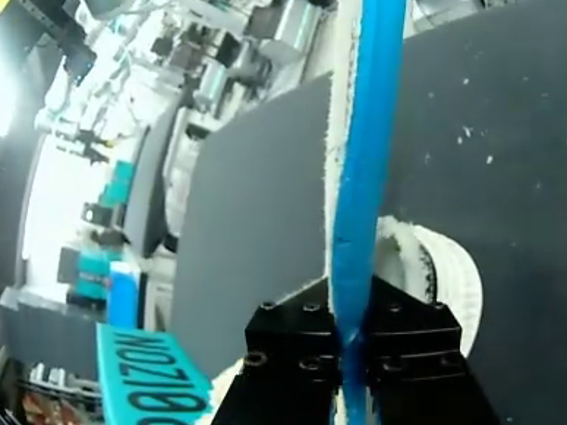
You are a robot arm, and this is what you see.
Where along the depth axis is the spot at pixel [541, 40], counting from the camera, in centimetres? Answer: 11.6 cm
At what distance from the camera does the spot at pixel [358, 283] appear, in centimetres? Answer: 7.7 cm
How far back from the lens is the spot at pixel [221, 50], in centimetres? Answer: 208.1 cm
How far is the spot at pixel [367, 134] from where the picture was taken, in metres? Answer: 0.059 m
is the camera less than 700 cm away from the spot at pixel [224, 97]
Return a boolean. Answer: true
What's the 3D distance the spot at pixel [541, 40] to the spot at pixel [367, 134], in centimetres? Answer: 17.1 cm
